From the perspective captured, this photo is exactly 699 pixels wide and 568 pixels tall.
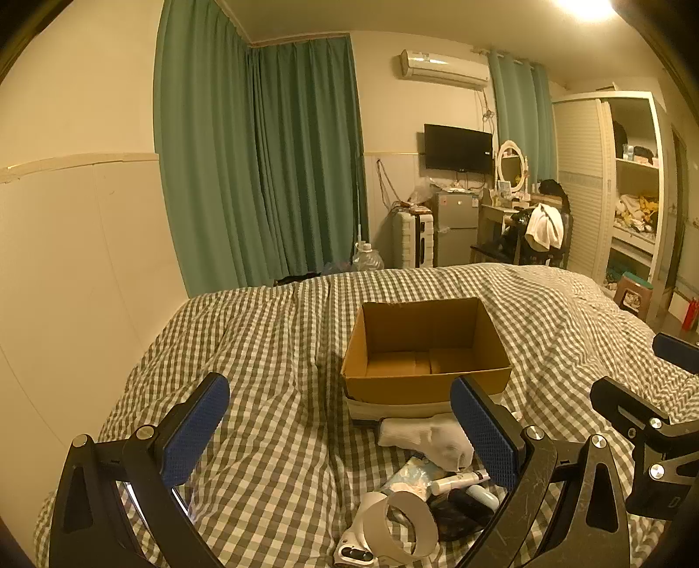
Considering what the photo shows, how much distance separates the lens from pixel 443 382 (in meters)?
0.278

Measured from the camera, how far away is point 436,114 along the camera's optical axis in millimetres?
1605

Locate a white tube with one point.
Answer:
(459, 481)

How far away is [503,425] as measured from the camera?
0.214ft

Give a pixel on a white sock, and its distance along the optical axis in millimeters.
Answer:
(430, 437), 267 millimeters

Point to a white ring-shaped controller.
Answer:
(393,529)

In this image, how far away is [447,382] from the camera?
0.910 feet

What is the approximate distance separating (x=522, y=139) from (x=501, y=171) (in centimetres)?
35.3

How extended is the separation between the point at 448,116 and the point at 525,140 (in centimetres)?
65.9

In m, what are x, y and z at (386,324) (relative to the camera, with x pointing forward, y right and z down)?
(0.439, 0.070, 0.049)

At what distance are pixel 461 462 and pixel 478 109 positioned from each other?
89.68 inches

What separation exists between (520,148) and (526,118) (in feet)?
0.914

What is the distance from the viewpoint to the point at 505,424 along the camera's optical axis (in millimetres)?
65

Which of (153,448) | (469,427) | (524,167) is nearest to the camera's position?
(153,448)

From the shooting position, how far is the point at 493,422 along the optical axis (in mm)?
69

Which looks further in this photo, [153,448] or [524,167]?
[524,167]

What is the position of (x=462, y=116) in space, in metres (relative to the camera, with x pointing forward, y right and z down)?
(1.576, 0.920, -1.388)

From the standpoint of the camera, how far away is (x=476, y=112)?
1.540m

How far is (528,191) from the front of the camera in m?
1.655
